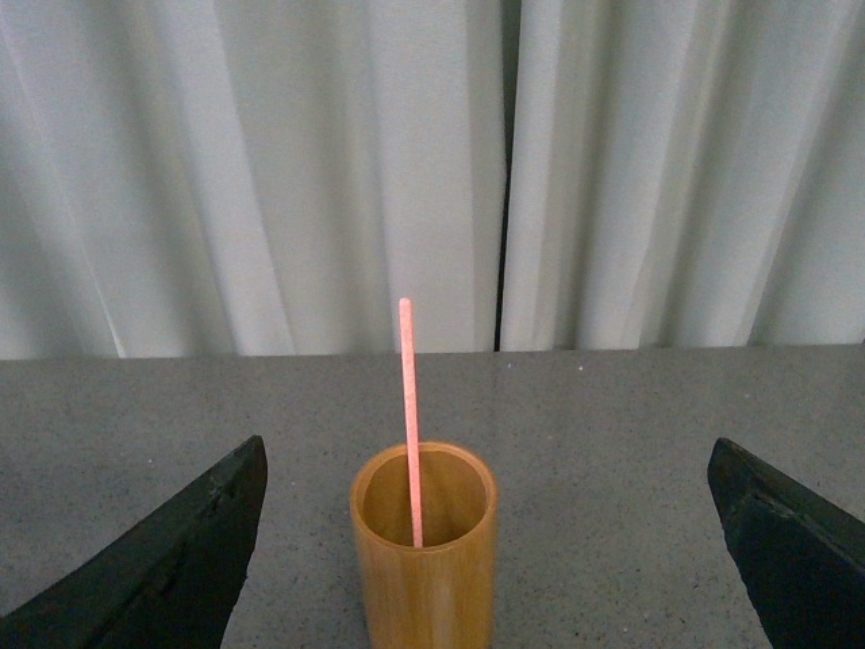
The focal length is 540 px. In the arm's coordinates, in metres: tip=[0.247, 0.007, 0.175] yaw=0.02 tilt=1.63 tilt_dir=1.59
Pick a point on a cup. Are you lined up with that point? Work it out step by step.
Cup: at (427, 595)
Where the gripper would land, going straight down: below the picture
Error right in the picture ≈ -0.016 m
Error up in the picture ≈ 0.102 m
Picture right, in the arm's axes = (cos(yaw), sin(yaw)) = (cos(0.02), sin(0.02)) = (1.000, 0.020)
Picture up, in the arm's axes = (-sin(yaw), cos(yaw)) = (-0.020, 1.000)
Move = error right × picture right + error up × picture up = -0.016 × (1.000, 0.020) + 0.102 × (-0.020, 1.000) = (-0.018, 0.102) m
Target = tip + move = (0.247, 0.007) + (-0.018, 0.102) = (0.229, 0.109) m
Distance to move = √((-0.018)² + 0.102²) = 0.104 m
Lined up (within 0.02 m)? 0.104 ≥ 0.02, so no
